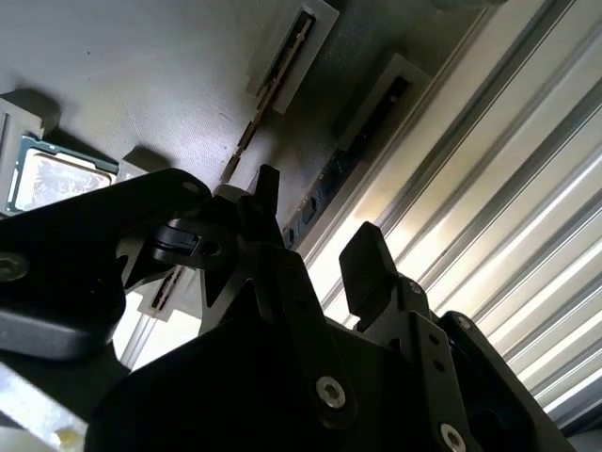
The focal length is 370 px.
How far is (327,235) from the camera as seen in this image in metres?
0.179

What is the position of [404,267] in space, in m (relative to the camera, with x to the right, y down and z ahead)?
(0.053, 0.022, 0.189)

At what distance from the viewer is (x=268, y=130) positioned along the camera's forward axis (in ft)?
0.489

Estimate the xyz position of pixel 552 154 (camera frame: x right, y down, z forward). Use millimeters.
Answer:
(109, -30, 160)

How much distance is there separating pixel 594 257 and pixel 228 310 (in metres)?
0.190

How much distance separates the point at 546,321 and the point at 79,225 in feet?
0.764

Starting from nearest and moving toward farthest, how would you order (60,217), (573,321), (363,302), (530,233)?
1. (60,217)
2. (363,302)
3. (530,233)
4. (573,321)

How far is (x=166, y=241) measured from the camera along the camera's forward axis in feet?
0.346

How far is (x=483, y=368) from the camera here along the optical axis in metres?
0.097

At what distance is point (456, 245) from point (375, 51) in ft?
0.329

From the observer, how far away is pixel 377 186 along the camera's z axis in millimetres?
167

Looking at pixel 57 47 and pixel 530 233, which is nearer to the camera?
pixel 57 47

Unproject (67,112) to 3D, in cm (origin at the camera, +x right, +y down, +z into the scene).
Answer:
(-9.2, -4.4, 14.5)

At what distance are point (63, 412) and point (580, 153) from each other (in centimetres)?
19.8

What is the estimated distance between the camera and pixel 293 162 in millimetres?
156

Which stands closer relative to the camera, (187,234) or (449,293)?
(187,234)

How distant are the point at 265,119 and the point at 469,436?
0.122 meters

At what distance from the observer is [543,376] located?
9.06 inches

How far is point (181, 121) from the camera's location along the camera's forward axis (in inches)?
5.80

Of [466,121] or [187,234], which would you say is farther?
[466,121]

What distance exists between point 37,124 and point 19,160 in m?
0.017

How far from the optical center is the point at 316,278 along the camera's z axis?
0.192 meters

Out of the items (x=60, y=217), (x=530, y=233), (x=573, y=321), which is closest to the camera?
(x=60, y=217)
